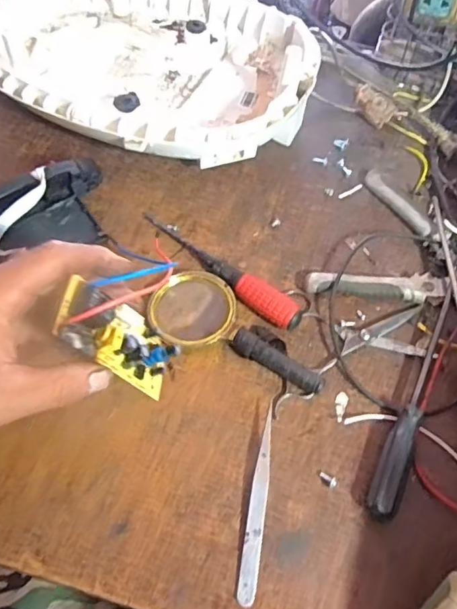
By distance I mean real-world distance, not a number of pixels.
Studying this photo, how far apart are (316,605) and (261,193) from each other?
33.3 cm

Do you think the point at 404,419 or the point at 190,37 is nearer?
the point at 404,419

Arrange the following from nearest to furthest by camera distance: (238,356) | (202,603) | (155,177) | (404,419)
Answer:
(202,603) → (404,419) → (238,356) → (155,177)

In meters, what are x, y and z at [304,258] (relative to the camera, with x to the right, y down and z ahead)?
(0.068, -0.043, 0.452)

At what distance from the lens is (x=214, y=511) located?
0.346m

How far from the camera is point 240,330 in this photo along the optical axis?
1.289 ft

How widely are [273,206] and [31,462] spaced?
29.1cm

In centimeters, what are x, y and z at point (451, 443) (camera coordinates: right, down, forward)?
(16.2, 9.9, 37.3)

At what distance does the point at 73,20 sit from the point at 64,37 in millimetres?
29

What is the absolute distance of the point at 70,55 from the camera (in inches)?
22.10

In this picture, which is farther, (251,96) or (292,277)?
(251,96)

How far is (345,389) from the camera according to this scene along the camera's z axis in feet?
1.285

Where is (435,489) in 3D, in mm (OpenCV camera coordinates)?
(143, 127, 359)

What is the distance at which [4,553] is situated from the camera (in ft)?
1.079

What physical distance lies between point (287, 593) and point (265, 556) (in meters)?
0.023

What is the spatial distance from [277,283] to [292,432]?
0.126 m

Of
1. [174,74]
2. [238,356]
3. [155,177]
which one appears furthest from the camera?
[174,74]

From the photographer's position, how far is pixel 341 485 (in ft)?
1.171

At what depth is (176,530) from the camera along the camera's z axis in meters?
0.340

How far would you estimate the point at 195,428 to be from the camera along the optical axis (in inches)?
14.70

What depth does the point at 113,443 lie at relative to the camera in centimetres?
36.6

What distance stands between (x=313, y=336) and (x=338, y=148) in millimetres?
223

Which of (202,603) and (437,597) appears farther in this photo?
(202,603)
